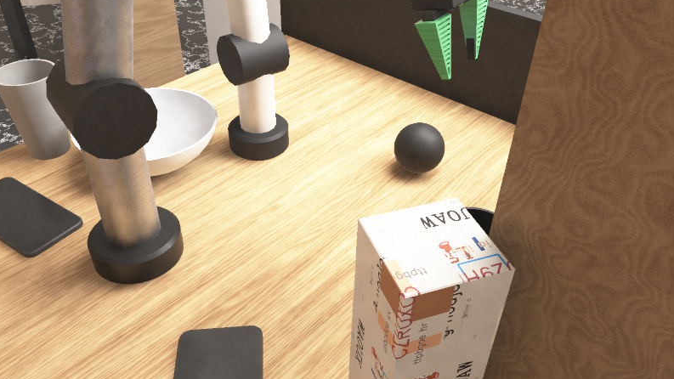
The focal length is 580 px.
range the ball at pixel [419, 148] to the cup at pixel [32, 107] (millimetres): 479
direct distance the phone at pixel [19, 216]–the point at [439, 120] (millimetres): 574
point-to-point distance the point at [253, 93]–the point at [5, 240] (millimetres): 326
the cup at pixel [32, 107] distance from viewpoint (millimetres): 706
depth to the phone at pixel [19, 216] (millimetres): 659
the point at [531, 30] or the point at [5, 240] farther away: point at [531, 30]
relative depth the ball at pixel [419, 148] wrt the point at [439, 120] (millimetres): -152
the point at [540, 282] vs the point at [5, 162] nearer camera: point at [540, 282]
